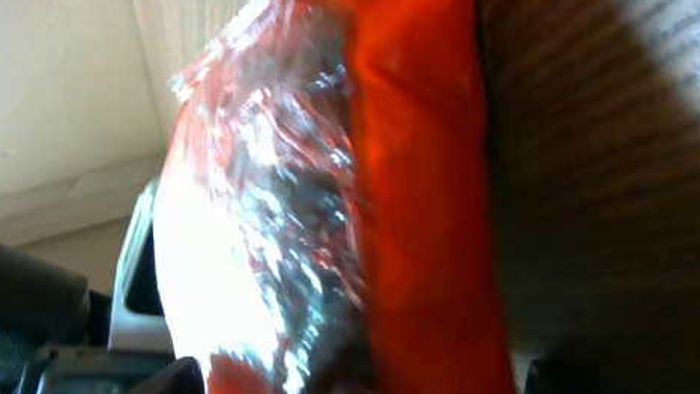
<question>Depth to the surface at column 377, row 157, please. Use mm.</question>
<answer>I'd say 67 mm.</answer>
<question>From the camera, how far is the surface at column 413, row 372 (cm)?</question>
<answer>It's 6.6 cm away.</answer>
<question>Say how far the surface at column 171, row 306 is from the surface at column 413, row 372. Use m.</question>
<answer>Roughly 0.071 m in a straight line.</answer>
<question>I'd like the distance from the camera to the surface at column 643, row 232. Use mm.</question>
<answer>Maybe 61 mm.</answer>
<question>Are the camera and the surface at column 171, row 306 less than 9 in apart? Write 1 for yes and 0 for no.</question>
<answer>1</answer>
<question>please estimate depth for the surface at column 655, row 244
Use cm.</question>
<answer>Somewhere near 6.0 cm.</answer>
